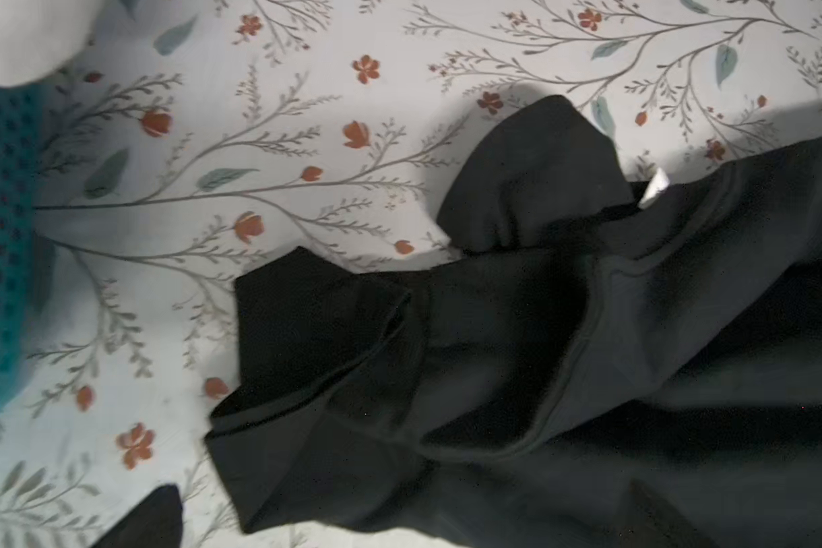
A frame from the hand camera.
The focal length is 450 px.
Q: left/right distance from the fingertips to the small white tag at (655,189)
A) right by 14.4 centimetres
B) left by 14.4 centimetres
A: A
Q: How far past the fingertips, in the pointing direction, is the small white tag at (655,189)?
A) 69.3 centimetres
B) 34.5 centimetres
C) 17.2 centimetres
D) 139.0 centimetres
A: C
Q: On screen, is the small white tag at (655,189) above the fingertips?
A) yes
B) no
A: A
